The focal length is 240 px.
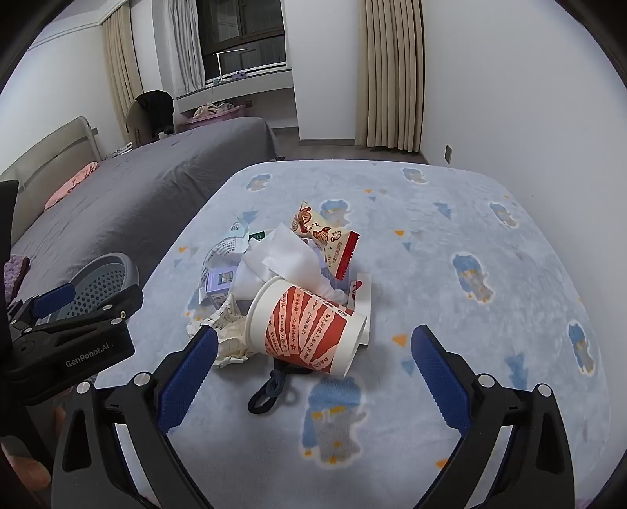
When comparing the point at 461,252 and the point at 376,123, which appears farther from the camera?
the point at 376,123

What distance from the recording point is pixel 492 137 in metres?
0.61

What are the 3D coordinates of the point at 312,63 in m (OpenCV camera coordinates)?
(-0.018, -1.654, 1.433)

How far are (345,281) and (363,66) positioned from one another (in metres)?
1.87

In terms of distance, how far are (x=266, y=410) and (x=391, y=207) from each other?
353mm

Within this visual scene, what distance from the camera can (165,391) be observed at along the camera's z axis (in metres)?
0.06

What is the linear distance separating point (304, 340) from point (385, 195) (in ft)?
1.11

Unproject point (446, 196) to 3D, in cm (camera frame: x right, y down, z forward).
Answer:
(26.1, -14.1, 41.2)

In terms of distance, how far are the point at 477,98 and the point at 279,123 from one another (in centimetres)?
224.7

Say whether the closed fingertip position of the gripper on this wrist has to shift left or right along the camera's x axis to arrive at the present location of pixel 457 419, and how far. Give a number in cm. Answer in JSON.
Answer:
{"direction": "right", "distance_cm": 4.8}

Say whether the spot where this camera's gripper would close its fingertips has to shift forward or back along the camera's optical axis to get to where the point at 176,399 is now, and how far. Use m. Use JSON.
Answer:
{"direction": "back", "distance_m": 0.063}

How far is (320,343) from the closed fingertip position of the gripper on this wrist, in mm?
39

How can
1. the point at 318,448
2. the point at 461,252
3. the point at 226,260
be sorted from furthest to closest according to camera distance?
the point at 461,252
the point at 226,260
the point at 318,448

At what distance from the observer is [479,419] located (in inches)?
1.86

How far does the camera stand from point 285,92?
81.55 inches

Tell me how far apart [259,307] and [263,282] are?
0.06 m

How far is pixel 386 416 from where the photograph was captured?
0.17 meters

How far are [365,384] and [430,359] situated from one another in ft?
0.41

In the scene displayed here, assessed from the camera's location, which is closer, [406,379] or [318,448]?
[318,448]

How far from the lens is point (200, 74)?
6.495 ft

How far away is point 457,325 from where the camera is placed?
22.4 centimetres

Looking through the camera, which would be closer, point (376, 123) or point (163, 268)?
point (163, 268)

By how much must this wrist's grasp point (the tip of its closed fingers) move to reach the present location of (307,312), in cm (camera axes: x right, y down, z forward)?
(-0.6, -0.3, 4.5)

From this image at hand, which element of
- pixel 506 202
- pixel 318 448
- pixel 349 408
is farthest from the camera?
pixel 506 202

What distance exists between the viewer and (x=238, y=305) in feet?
0.77

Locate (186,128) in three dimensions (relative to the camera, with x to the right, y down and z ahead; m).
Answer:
(-1.336, -1.448, 1.952)

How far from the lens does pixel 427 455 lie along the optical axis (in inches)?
5.44
